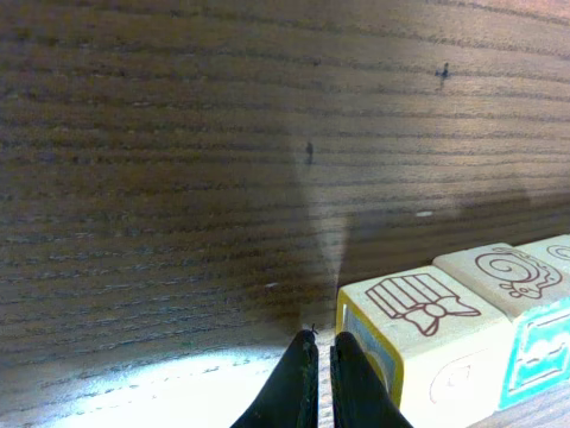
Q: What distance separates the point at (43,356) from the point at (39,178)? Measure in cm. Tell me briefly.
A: About 3.6cm apart.
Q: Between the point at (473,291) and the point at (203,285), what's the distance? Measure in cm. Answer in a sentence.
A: The distance is about 6.8cm.
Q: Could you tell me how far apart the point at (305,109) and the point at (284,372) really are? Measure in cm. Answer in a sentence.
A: It comes to 5.2cm.
